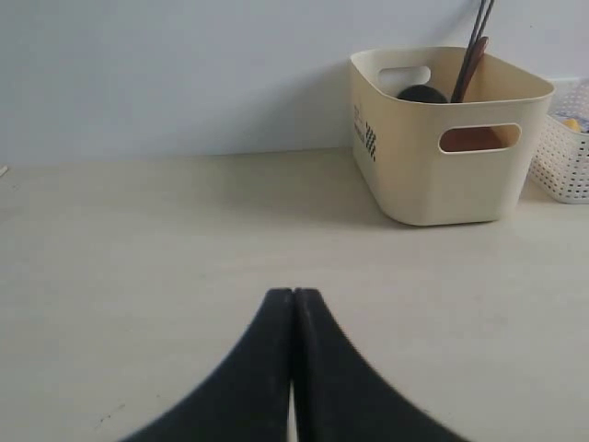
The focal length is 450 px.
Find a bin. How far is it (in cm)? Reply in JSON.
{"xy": [443, 185], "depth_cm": 46.5}
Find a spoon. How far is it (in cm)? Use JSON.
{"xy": [471, 64], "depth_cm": 59.1}
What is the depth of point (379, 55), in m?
0.63
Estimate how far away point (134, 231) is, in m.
0.51
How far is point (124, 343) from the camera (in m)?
0.37
